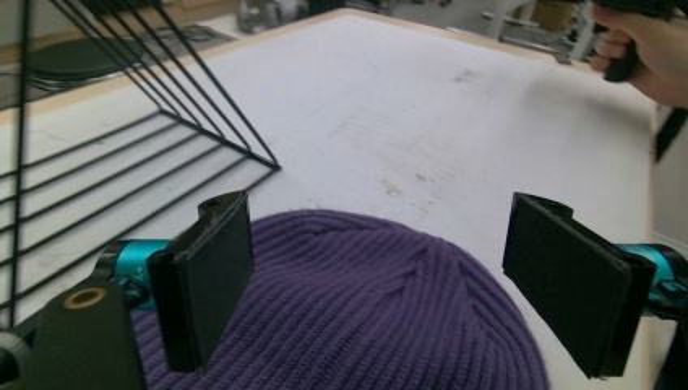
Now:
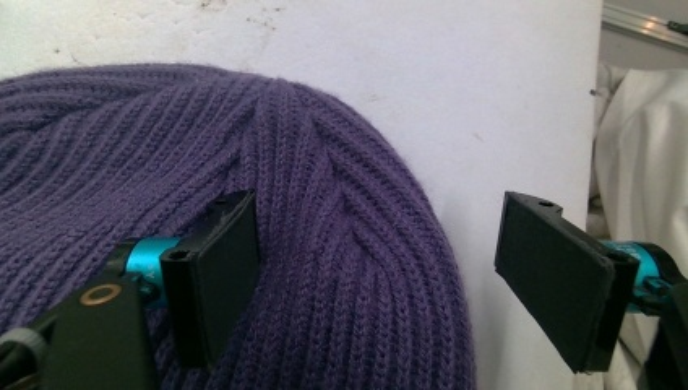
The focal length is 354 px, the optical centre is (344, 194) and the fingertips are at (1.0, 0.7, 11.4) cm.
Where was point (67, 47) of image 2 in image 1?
[315, 199]
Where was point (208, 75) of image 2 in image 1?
[401, 227]
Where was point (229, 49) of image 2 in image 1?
[401, 217]
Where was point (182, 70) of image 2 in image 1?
[387, 222]
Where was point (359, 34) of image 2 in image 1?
[477, 225]
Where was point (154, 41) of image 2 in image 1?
[360, 205]
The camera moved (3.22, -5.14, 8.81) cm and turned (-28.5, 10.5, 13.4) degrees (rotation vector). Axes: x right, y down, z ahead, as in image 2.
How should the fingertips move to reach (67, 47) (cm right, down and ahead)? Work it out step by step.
In image 1: (315, 199)
Lens distortion: small
Without the rotation = (315, 199) rotated by (28.5, -10.5, -13.4) degrees = (218, 23)
Shift in x = 218 − 67 = 151 px
Pixels from centre = 218 − 344 = -126 px
Depth = (focal length × move right − pixels from centre × move ahead) / shift = (354 × 3.22 − (-126) × 8.81) / 151 = (1139.88 − (-1110.06)) / 151 = 2249.94 / 151 = 14.9 cm
Right of the camera ≈ -11.8 cm
Down from the camera ≈ -6.3 cm
From the fingertips = (right, down, depth) − fingertips = (-11.8, -6.3, 14.9) − (1.0, 0.7, 11.4) = (-12.8, -7.0, 3.5) cm
If I closed now, would that point be between the fingertips? no
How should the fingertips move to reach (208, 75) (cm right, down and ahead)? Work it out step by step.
In image 1: (401, 227)
Lens distortion: small
Without the rotation = (401, 227) rotated by (28.5, -10.5, -13.4) degrees = (321, 37)
Shift in x = 321 − 208 = 113 px
Pixels from centre = 321 − 344 = -23 px
Depth = (focal length × move right − pixels from centre × move ahead) / shift = (354 × 3.22 − (-23) × 8.81) / 113 = (1139.88 − (-202.63)) / 113 = 1342.51 / 113 = 11.9 cm
Right of the camera = (x − centre x) × depth / focal length = (208 − 344) × 11.9 / 354 = -4.6 cm
Down from the camera = (y − centre y) × depth / focal length = (75 − 194) × 11.9 / 354 = -4.0 cm
From the fingertips = (right, down, depth) − fingertips = (-4.6, -4.0, 11.9) − (1.0, 0.7, 11.4) = (-5.6, -4.7, 0.5) cm
If I closed now, would that point be between the fingertips? no
